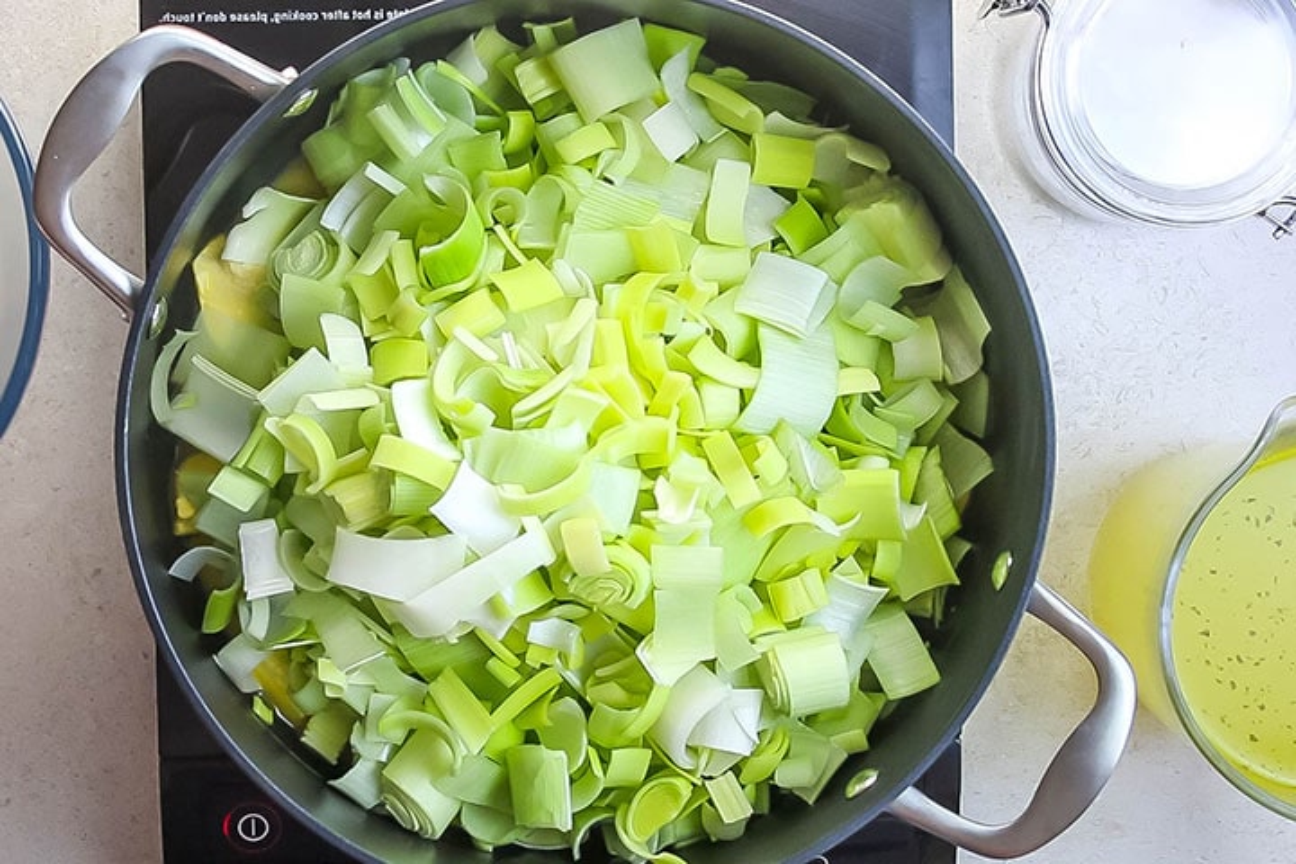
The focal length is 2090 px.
Input: To pick up the white leek slice at (476,584), how wide is it across? [centimetres]
Output: 1.3
Input: What's the length of the vector from the stainless steel pan handle at (103,123) to the white leek slice at (476,584)? [centimetres]
Output: 19.0
Input: length the white leek slice at (476,584) please
[centimetres]
Output: 5.4
